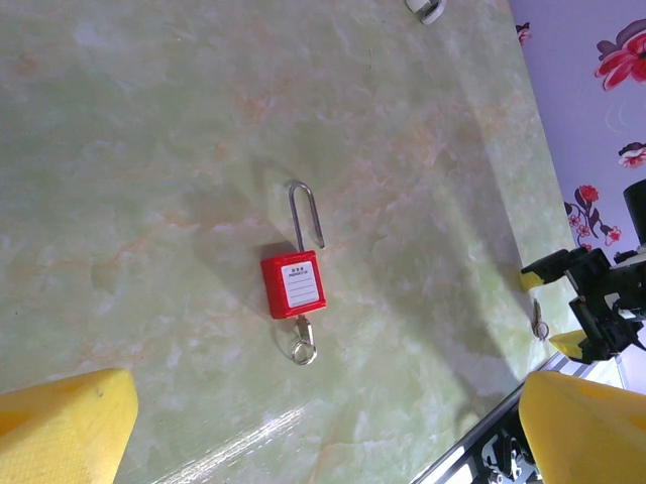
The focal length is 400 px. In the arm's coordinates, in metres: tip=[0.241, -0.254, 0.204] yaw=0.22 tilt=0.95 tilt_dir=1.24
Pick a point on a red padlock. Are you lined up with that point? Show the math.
Red padlock: at (294, 285)
Going straight down, the gripper lands at: (146, 350)
Error right in the image ≈ 0.091 m
Error up in the image ≈ 0.046 m
Image right, in the arm's axes = (cos(yaw), sin(yaw)) = (cos(0.22), sin(0.22)) = (0.976, 0.218)
Image up, in the arm's axes = (-sin(yaw), cos(yaw)) = (-0.218, 0.976)
Move = error right · image right + error up · image up = 0.091 · (0.976, 0.218) + 0.046 · (-0.218, 0.976) = (0.079, 0.065) m
New position = tip + move = (0.241, -0.254) + (0.079, 0.065) = (0.320, -0.189) m
Length of the move = √(0.079² + 0.065²) = 0.102 m
Lined up (within 0.02 m)? 0.102 ≥ 0.02, so no
